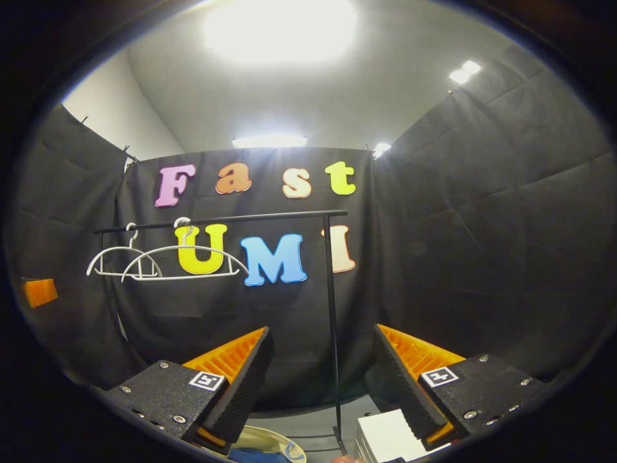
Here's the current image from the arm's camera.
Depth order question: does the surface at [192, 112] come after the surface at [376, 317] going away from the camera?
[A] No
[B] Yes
[B]
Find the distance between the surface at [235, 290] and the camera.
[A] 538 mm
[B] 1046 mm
[B]
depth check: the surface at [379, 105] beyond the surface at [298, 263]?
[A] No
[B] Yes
[B]
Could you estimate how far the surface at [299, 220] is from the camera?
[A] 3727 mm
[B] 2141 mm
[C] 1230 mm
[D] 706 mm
[C]
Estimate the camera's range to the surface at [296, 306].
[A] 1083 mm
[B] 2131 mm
[A]
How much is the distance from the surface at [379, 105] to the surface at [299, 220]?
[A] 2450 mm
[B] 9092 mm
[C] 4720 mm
[A]
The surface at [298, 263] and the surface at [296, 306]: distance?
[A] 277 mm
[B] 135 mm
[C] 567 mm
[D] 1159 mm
[A]
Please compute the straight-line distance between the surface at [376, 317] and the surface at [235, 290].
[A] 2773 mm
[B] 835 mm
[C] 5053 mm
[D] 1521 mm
[B]
